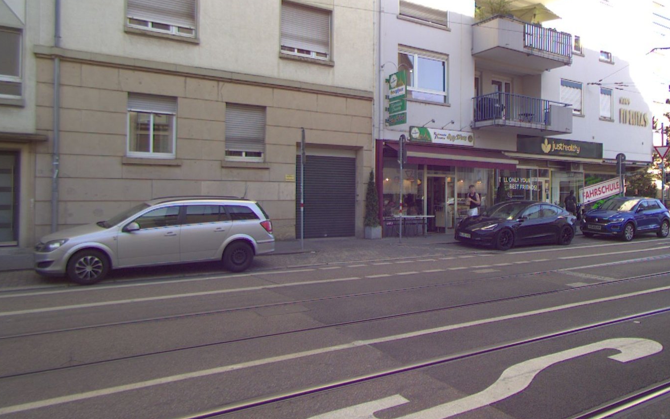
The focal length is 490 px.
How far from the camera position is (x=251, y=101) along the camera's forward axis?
14.7 metres

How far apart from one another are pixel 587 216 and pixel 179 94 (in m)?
14.4

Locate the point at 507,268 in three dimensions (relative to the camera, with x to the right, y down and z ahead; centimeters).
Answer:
(338, 112, 930)

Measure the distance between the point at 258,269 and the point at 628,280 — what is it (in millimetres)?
7014

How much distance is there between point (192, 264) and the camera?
1110 centimetres

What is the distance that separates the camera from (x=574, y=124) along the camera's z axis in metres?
21.4

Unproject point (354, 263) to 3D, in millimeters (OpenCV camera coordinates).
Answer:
(456, 1169, 11097)

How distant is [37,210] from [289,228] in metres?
6.29

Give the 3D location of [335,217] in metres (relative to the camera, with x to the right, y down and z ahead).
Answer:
(0.03, 0.25, 16.44)

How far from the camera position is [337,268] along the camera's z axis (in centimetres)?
1020

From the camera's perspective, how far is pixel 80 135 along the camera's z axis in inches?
504

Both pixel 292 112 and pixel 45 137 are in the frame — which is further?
pixel 292 112

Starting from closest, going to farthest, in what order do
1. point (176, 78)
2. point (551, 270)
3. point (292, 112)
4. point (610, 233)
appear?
point (551, 270)
point (176, 78)
point (292, 112)
point (610, 233)

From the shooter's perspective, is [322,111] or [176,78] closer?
[176,78]

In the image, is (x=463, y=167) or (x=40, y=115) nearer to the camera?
(x=40, y=115)

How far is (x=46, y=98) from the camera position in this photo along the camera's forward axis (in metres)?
12.4

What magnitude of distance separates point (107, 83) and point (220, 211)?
514 cm

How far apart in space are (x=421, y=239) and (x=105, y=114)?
30.5 feet

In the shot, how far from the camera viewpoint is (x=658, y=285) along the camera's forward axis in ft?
23.9

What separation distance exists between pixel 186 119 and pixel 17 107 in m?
3.69

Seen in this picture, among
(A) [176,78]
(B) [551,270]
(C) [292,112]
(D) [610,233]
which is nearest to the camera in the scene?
(B) [551,270]

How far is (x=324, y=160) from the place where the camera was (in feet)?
52.9

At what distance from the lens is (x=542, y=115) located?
2034cm
